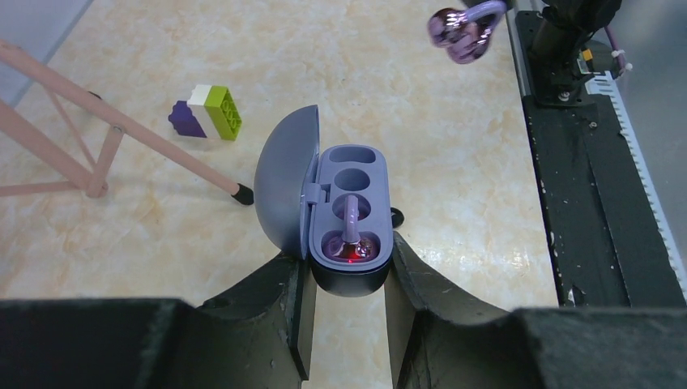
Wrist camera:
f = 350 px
Operator: What's the camera depth reading for the purple earbud @ 461,28? I need it in cm.
Robot: Approximately 12.0 cm
Operator: From where this photo was taken, how far away is the purple charging case? I need it in cm.
Robot: Approximately 10.6 cm
Operator: how far the purple earbud @ 461,28 from the purple charging case @ 306,181
I need it in cm.
Robot: Approximately 7.6 cm
Operator: I'm curious how wide the purple charging case is. I need it in cm.
Robot: Approximately 5.0 cm
